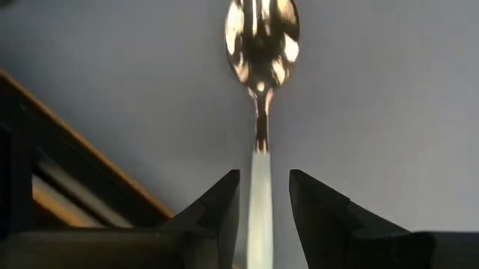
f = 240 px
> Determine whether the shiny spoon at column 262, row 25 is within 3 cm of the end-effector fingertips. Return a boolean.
False
